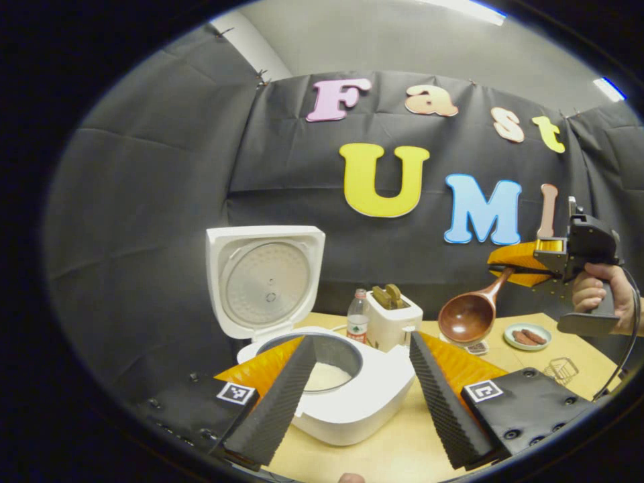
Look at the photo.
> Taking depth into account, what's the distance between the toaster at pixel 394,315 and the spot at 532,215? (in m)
around 0.832 metres
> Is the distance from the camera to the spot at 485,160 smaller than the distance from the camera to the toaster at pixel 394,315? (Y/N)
N
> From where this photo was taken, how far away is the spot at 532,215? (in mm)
around 604 millimetres
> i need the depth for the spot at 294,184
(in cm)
around 86.3 centimetres
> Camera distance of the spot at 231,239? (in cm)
around 32.0 centimetres
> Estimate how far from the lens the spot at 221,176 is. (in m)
around 0.850 metres
